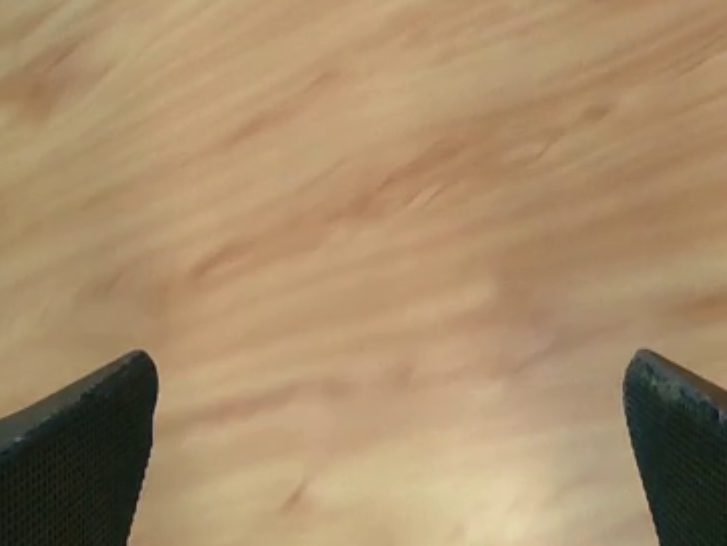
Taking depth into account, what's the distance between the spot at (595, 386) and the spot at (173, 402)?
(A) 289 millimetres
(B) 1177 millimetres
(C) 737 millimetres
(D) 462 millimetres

A

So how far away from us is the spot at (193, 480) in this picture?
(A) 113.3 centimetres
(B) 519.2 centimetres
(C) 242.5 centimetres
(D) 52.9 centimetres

D

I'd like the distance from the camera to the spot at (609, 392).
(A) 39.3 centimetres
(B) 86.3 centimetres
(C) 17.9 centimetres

A

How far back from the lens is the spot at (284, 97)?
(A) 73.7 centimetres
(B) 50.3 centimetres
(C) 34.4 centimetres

B

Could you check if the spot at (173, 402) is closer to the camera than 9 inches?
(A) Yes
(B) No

B

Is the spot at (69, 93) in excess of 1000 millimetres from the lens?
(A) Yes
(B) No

B

